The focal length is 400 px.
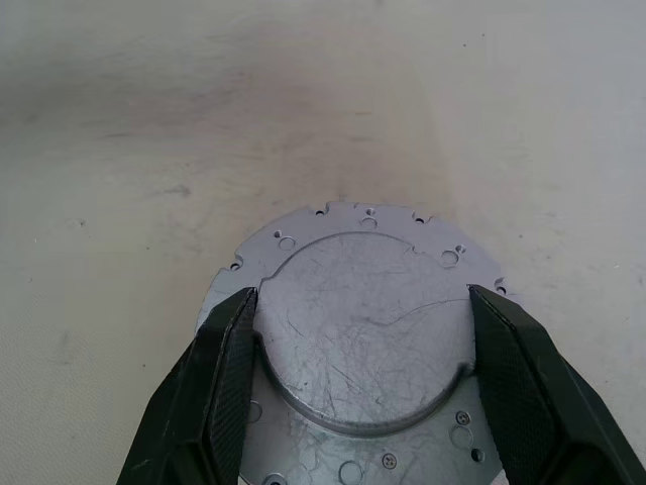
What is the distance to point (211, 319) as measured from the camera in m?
0.09

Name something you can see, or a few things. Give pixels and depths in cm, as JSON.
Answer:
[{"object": "lid", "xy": [363, 323], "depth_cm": 9.7}]

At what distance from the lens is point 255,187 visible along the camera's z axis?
6.51 inches

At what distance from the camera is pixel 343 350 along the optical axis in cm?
9.3

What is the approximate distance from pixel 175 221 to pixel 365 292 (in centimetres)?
9.0

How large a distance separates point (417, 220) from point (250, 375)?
6.5 cm

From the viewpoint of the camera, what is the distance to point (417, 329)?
96 mm

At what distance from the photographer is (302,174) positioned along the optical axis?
0.17 metres

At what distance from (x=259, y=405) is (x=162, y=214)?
97 millimetres

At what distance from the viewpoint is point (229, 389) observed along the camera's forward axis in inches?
2.97

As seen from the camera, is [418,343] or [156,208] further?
[156,208]

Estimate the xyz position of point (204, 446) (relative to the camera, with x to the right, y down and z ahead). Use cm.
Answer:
(-1.8, 3.2, 6.3)

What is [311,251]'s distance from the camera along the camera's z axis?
11.0 cm

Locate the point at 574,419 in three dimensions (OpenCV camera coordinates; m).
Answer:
(0.041, 0.028, 0.063)

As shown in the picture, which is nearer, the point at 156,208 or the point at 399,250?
the point at 399,250

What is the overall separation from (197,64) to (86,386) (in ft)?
0.57

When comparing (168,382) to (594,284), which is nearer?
(168,382)

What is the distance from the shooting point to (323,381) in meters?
0.09
